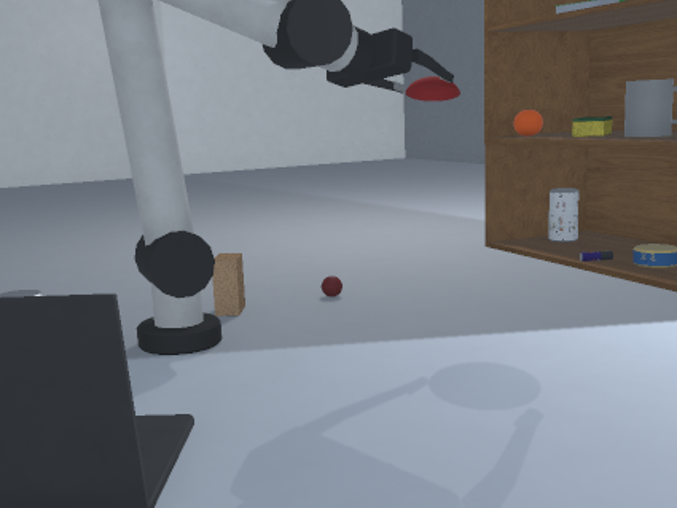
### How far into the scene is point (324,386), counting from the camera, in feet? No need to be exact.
3 feet

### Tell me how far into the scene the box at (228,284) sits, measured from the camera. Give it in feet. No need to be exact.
5 feet

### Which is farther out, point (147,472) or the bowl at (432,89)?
the bowl at (432,89)

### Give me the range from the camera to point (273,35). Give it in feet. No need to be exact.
4 feet

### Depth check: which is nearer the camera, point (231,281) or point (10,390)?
point (10,390)

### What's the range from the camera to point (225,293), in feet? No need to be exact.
5 feet

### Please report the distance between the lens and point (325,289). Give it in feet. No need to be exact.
5 feet

